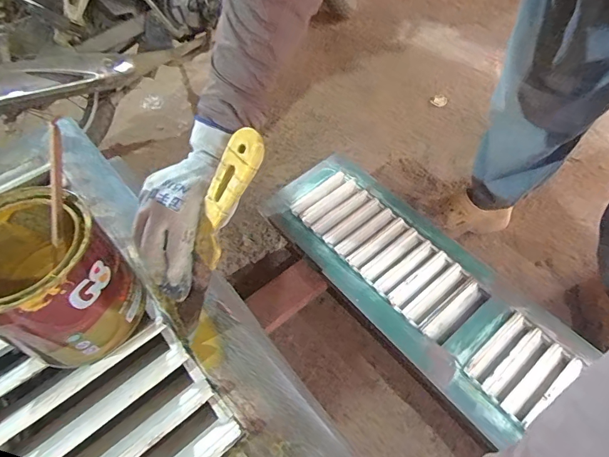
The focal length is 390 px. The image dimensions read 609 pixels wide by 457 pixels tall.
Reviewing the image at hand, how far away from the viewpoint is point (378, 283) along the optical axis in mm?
818

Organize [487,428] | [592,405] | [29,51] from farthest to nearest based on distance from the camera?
[29,51] > [487,428] > [592,405]

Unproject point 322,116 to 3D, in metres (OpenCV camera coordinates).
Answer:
(0.059, -0.371, 1.293)

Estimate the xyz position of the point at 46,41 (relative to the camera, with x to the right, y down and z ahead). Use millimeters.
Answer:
(-716, -520, 1113)

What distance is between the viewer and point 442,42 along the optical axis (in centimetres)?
155.8

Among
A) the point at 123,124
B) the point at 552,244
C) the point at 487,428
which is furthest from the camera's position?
the point at 123,124

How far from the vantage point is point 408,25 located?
1.572 metres

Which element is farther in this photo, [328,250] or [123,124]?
[123,124]

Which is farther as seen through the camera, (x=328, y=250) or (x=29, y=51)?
(x=29, y=51)

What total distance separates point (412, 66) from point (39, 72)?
117.7cm

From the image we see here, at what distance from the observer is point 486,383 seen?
692 mm

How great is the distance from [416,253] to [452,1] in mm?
1619

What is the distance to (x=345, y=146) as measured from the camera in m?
1.214

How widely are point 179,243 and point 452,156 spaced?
3.281 feet

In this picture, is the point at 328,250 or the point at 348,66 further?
the point at 348,66

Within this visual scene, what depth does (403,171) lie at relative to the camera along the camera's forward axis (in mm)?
1143

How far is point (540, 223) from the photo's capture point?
98.0cm

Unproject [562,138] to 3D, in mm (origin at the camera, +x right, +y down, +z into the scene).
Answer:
(447, -155, 663)

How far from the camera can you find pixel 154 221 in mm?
348

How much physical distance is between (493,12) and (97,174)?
6.091 feet

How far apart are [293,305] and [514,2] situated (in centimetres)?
170.7

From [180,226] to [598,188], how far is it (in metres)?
1.128

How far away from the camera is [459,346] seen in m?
0.731
